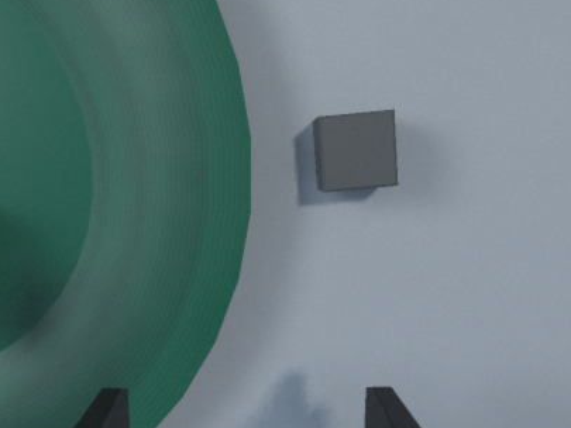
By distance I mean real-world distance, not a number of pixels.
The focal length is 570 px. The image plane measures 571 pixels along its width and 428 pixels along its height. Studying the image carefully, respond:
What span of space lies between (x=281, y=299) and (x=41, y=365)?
0.297 feet

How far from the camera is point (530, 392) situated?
0.214 m

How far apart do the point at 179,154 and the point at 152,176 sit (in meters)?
0.013

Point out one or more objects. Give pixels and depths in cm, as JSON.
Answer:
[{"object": "plate", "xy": [52, 172], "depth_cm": 19.5}, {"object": "cube", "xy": [355, 151], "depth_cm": 17.9}]

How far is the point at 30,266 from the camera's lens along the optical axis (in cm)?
19.8

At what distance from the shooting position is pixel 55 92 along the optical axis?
193mm

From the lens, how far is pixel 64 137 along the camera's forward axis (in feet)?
0.638

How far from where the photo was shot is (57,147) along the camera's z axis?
0.195m

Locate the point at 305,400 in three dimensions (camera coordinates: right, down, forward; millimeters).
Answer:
(8, 71, 211)

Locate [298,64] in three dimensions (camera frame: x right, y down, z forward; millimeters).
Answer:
(4, -51, 199)

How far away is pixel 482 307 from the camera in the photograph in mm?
210

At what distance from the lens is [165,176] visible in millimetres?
189

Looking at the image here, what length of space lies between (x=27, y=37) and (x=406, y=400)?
0.187m

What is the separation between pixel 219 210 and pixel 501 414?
133mm

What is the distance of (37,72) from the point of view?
19.2 centimetres
